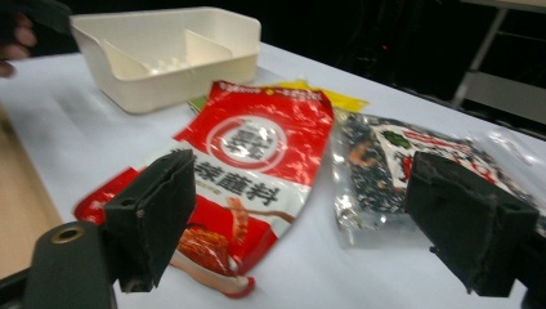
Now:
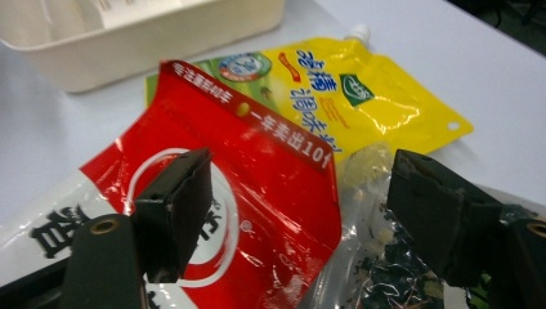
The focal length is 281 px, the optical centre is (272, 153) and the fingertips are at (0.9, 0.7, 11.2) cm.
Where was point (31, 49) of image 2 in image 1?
[133, 79]
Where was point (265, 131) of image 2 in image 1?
[286, 96]
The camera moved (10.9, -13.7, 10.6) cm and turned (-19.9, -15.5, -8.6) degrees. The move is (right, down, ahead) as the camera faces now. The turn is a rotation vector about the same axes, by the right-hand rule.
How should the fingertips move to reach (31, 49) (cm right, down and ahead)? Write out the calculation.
In image 1: (133, 79)
Lens distortion: small
With the camera's turn undone = (133, 79) rotated by (19.9, 15.5, 8.6) degrees = (224, -45)
Parallax in x = 224 - 31 = 193 px
Pixels from centre = 224 - 272 = -48 px
Depth = (focal length * move right - pixels from centre * move ahead) / parallax = (281 * 10.9 - (-48) * 10.6) / 193 = (3062.9 - (-508.8)) / 193 = 3571.7 / 193 = 18.5 cm
Right of the camera = (x - centre x) * depth / focal length = (31 - 272) * 18.5 / 281 = -15.9 cm
Down from the camera = (y - centre y) * depth / focal length = (49 - 153) * 18.5 / 281 = -6.8 cm
Offset = (right, down, depth) - fingertips = (-15.9, -6.8, 18.5) - (0.9, 0.7, 11.2) = (-16.8, -7.5, 7.3) cm
Between the fingers? no
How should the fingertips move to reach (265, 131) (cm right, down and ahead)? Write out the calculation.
In image 1: (286, 96)
Lens distortion: small
With the camera's turn undone = (286, 96) rotated by (19.9, 15.5, 8.6) degrees = (393, -16)
Parallax in y = -16 - 131 = -147 px
Pixels from centre = -16 - 153 = -169 px
Depth = (focal length * move down - pixels from centre * move ahead) / parallax = (281 * (-13.7) - (-169) * 10.6) / (-147) = (-3849.7 - (-1791.4)) / (-147) = -2058.3 / (-147) = 14.0 cm
Right of the camera = (x - centre x) * depth / focal length = (265 - 272) * 14.0 / 281 = -0.3 cm
Down from the camera = (y - centre y) * depth / focal length = (131 - 153) * 14.0 / 281 = -1.1 cm
Offset = (right, down, depth) - fingertips = (-0.3, -1.1, 14.0) - (0.9, 0.7, 11.2) = (-1.2, -1.8, 2.8) cm
Between the fingers? no
